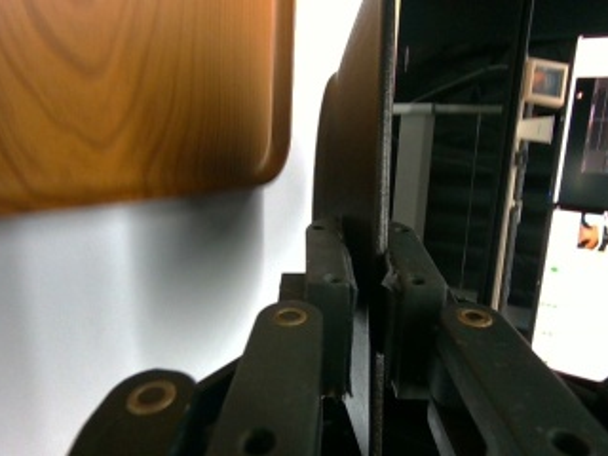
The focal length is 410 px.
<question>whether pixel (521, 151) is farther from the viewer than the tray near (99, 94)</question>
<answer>yep</answer>
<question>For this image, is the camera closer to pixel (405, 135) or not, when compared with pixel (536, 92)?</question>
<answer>nope</answer>
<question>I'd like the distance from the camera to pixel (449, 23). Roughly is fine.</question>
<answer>Estimated at 1.6 meters.</answer>
